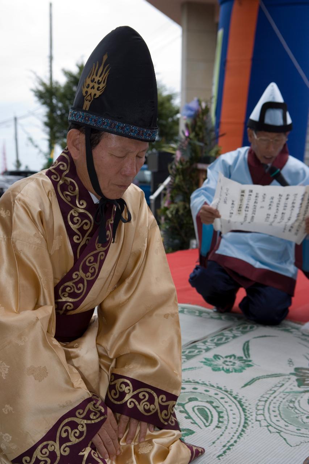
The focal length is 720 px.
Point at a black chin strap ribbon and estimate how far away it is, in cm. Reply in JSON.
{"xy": [103, 198], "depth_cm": 194.7}
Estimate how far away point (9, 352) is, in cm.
175.7
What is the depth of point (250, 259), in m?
3.025
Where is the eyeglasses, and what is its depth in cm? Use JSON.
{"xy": [268, 140], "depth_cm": 293.5}
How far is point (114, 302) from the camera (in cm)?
203.1
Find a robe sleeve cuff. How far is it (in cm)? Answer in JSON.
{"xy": [141, 402], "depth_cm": 192.7}
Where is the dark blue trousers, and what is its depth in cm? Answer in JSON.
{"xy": [228, 289], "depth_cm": 306.5}
